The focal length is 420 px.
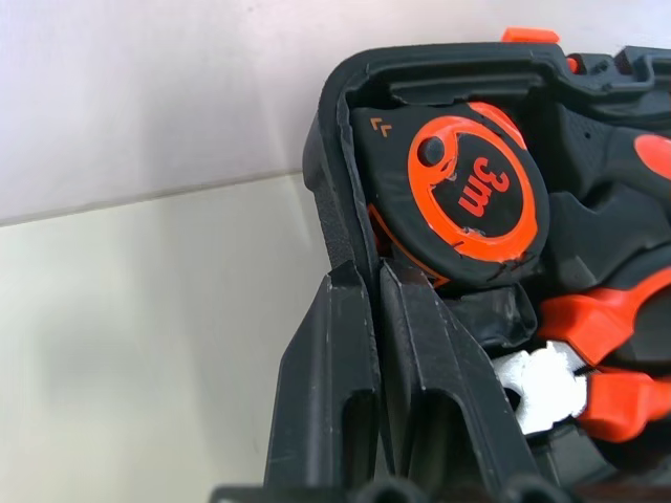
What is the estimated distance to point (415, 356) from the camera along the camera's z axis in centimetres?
6.3

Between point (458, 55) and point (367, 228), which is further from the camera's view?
point (458, 55)

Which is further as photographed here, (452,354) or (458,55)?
(458,55)

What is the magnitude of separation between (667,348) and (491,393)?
0.301 ft

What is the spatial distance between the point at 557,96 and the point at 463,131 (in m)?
0.05

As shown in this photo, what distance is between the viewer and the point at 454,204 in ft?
0.34

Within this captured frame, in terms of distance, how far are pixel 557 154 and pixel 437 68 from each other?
0.162 ft

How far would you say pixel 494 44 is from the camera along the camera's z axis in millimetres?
130

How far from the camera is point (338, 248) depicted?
0.10 meters

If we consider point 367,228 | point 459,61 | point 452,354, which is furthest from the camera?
point 459,61

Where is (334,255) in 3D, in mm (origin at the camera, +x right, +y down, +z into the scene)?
(0, 1, 107)

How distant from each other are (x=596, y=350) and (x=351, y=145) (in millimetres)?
85

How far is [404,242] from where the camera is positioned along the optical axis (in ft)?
0.32

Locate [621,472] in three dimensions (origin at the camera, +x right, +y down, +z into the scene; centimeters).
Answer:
(7.7, 5.9, 11.0)

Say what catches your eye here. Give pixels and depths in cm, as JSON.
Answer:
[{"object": "tape measure", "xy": [467, 189], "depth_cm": 10.7}]

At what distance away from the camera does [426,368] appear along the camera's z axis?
6.2cm

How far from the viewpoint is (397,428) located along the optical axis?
69 millimetres

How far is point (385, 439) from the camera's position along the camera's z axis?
7.4 centimetres
